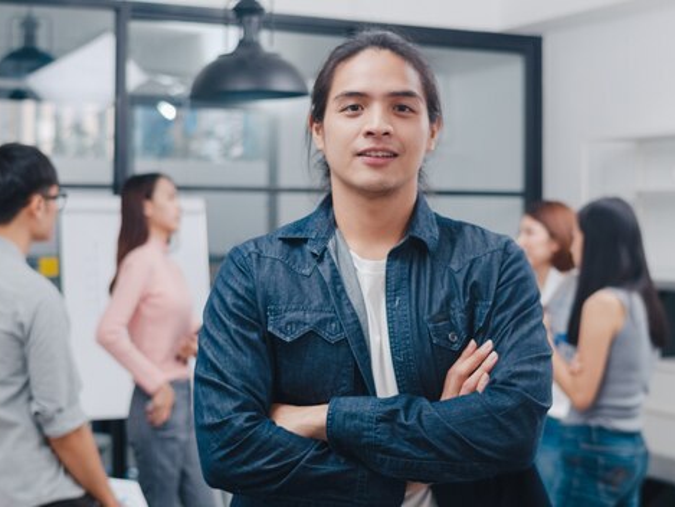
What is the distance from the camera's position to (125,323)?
3.62m

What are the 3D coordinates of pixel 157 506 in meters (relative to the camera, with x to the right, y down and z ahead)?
(-0.58, 0.81, 3.51)

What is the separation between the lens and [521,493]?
146 centimetres

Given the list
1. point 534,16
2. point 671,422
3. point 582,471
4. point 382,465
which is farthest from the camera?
point 534,16

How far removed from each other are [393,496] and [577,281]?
182 centimetres

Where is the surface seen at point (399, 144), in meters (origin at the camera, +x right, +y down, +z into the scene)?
(0.08, -0.14, 1.44)

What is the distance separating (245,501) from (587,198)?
408 centimetres

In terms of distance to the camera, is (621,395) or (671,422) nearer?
(621,395)

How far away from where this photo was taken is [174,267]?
3722 mm

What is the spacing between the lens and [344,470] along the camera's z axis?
1.41m

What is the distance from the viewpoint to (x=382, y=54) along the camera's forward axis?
4.81 ft

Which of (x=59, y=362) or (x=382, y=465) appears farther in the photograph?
(x=59, y=362)

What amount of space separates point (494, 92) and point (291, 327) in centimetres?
460

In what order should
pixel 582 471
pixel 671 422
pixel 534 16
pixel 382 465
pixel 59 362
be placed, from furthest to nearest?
pixel 534 16 → pixel 671 422 → pixel 582 471 → pixel 59 362 → pixel 382 465

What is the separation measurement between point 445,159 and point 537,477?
171 inches

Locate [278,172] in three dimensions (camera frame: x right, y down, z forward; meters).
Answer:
(-0.28, -0.39, 5.25)

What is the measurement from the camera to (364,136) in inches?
56.3

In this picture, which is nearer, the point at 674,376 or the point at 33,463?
the point at 33,463

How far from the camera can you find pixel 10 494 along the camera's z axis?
7.23 feet

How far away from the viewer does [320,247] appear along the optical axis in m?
1.47

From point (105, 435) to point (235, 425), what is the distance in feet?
12.0

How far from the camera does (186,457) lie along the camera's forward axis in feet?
11.7

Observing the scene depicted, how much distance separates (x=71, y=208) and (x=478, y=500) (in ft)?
10.7
